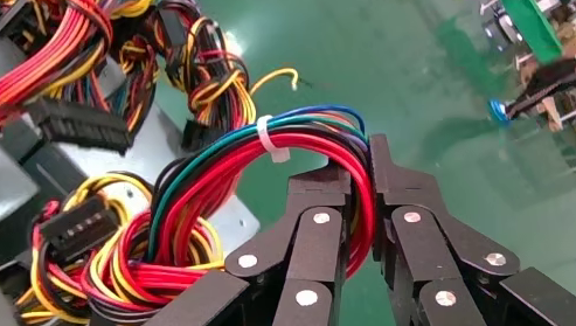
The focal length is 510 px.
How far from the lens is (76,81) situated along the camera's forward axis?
0.768ft

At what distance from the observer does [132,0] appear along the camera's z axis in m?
0.257

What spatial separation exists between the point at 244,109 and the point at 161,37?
6.4 cm

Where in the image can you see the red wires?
[223, 196]

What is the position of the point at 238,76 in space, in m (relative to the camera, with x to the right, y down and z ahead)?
(-0.029, -0.053, 0.314)

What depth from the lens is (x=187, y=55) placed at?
30.4 cm

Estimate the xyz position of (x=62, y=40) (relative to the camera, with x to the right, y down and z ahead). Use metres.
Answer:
(-0.097, -0.053, 0.225)

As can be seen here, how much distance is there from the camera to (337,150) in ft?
0.457

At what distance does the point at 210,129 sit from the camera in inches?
12.09

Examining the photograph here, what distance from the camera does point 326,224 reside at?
0.113 meters

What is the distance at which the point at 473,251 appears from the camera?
0.327ft

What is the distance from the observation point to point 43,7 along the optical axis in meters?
0.251
